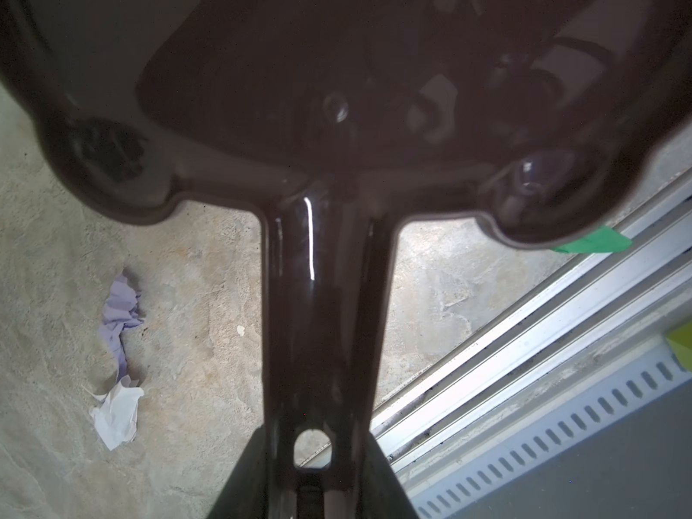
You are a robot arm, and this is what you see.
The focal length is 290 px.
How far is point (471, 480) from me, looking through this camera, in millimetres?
It's roughly 271 mm from the lens.
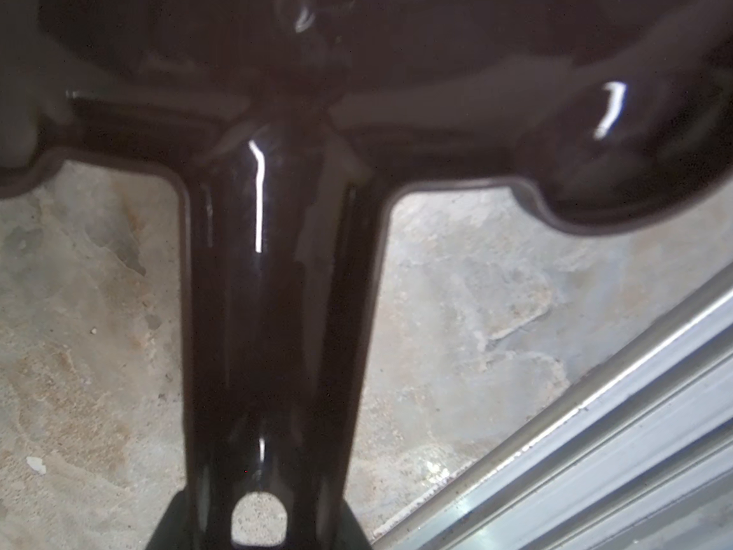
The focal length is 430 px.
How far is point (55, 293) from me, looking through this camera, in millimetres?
It's roughly 104 mm from the lens.
